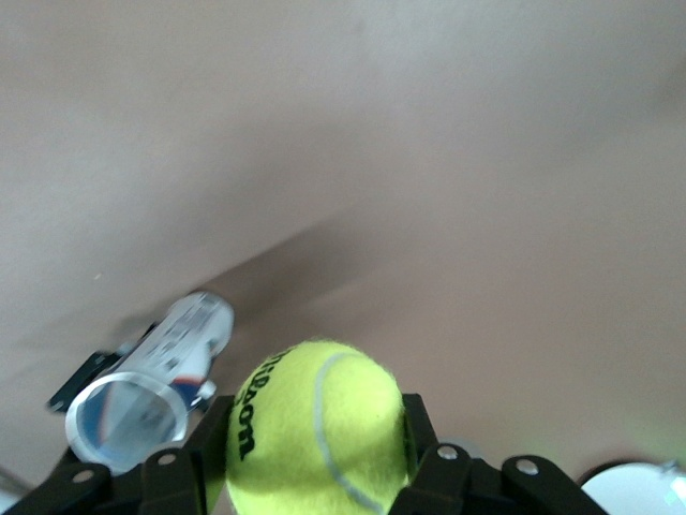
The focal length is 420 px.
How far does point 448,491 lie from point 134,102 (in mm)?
425

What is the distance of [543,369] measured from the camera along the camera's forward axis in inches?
20.96

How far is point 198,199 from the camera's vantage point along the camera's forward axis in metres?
0.431

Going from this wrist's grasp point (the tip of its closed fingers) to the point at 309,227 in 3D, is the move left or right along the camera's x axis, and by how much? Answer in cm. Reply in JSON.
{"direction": "left", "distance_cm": 2.8}

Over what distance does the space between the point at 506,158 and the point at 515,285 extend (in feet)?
0.495

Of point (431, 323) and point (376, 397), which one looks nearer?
point (376, 397)

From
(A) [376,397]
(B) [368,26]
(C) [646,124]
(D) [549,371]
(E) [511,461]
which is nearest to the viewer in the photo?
(E) [511,461]

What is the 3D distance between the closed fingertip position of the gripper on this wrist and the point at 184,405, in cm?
21.3

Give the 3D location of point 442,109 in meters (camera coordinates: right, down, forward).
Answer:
(0.095, -0.146, 0.404)

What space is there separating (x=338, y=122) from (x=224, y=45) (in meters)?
0.124

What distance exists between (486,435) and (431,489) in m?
0.547

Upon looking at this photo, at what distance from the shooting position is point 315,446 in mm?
118

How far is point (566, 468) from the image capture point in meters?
0.604

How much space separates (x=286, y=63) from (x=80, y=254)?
301mm

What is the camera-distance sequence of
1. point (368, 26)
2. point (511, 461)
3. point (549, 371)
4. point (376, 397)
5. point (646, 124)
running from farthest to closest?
point (549, 371) > point (646, 124) > point (368, 26) > point (376, 397) > point (511, 461)

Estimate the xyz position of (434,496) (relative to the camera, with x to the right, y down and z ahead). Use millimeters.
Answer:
(19, 51, 89)

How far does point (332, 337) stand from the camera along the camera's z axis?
0.502m

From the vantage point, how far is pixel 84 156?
410 mm

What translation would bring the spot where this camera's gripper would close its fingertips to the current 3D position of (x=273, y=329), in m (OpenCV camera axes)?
(-0.074, 0.025, 0.331)

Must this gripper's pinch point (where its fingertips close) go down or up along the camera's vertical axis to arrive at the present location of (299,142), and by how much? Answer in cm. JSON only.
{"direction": "up", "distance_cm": 17.6}

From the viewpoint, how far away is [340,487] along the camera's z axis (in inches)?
4.60

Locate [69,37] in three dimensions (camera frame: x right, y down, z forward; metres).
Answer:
(-0.248, -0.200, 0.369)

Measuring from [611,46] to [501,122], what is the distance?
0.385 feet

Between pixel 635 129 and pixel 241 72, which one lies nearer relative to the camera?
pixel 241 72

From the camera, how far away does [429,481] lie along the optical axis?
0.098 meters

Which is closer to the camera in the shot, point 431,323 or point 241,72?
point 241,72

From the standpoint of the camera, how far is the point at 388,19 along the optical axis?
1.221ft
